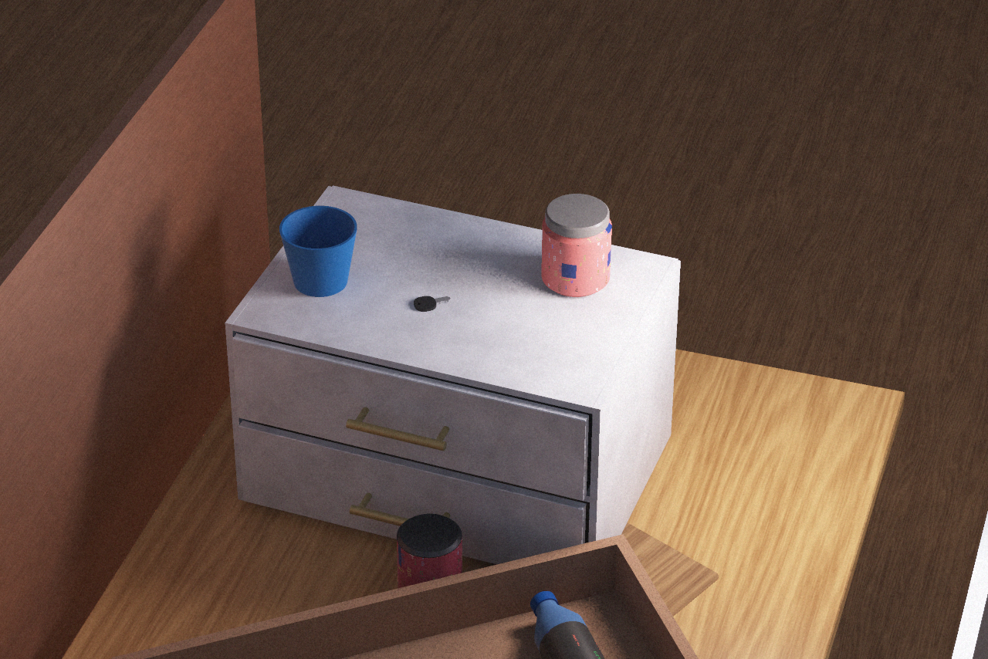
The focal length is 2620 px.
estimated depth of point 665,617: 2.90 m
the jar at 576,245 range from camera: 3.00 m
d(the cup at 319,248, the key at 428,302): 0.14 m
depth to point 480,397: 2.92 m
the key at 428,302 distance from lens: 3.03 m
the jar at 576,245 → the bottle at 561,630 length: 0.44 m
